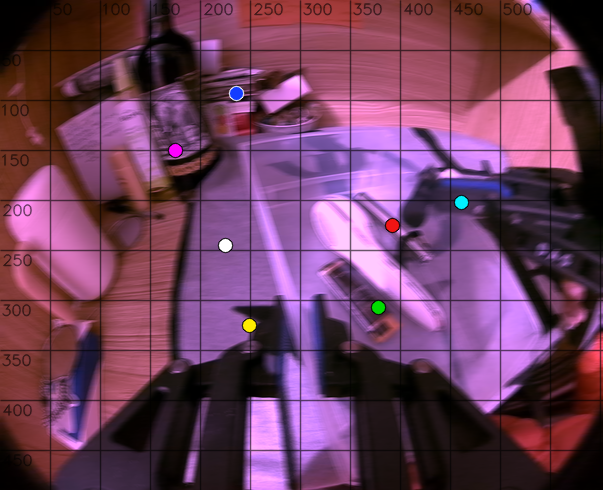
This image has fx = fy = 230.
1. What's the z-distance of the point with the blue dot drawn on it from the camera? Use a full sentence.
Measured from the camera, the point with the blue dot drawn on it is 24.6 cm away.
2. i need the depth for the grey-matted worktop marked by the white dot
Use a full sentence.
Measured from the camera, the grey-matted worktop marked by the white dot is 22.3 cm away.
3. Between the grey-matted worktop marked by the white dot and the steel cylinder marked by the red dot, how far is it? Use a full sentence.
The steel cylinder marked by the red dot and the grey-matted worktop marked by the white dot are 16.8 cm apart.
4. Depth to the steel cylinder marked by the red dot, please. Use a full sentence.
Looking through the camera, the steel cylinder marked by the red dot is about 22.3 cm away.
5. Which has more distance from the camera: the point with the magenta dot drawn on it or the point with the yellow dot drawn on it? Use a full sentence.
Measured from the camera, the farther of the point with the yellow dot drawn on it and the point with the magenta dot drawn on it is the point with the magenta dot drawn on it.
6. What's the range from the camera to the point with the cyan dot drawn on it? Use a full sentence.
Measured from the camera, the point with the cyan dot drawn on it is 12.2 cm away.
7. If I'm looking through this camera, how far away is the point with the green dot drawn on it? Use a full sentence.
The distance between the lens and the point with the green dot drawn on it is 17.0 cm.
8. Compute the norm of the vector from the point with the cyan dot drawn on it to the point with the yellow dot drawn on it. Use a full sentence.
The straight-line distance between the point with the cyan dot drawn on it and the point with the yellow dot drawn on it is 18.0 cm.
